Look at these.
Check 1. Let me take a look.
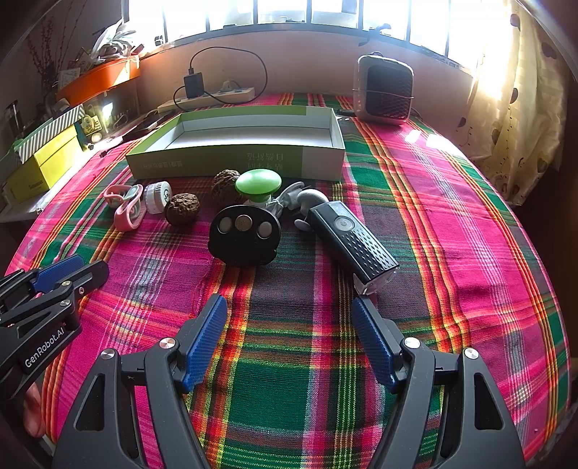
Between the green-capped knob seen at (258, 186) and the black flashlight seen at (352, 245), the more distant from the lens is the green-capped knob.
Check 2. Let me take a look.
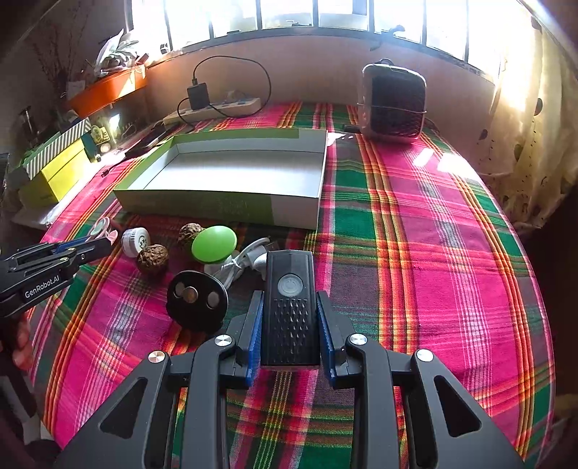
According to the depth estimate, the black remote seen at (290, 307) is 102 millimeters from the camera.
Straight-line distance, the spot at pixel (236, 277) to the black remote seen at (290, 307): 70 millimeters.
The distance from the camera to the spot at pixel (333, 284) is 157 millimeters.
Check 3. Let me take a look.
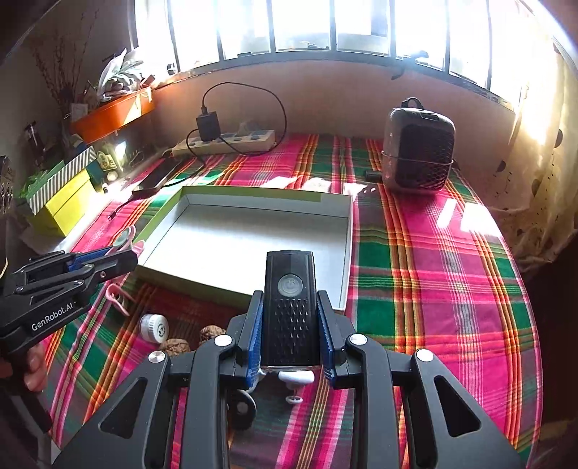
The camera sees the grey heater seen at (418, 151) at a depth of 252 millimeters.
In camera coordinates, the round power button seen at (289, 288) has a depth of 110 millimeters.
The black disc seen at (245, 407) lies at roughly 122 millimeters from the camera.
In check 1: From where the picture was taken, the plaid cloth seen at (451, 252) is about 147 millimeters away.
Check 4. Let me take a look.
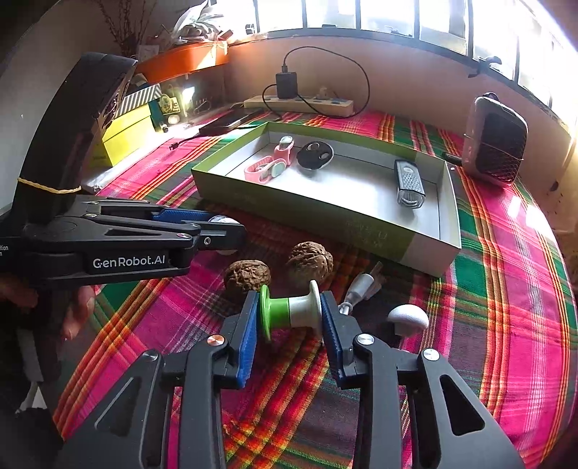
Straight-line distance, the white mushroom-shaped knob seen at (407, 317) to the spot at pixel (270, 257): 105 millimeters.
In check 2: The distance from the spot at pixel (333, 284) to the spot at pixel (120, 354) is 176 millimeters.
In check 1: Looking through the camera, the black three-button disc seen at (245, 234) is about 138 millimeters away.
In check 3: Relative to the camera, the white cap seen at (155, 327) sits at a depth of 161 millimeters.
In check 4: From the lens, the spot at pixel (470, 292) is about 130 millimeters away.
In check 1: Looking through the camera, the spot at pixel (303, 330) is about 114 millimeters away.
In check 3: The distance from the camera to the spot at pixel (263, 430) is 122 millimeters.
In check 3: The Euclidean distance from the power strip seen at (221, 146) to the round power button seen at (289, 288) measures 441 millimeters.
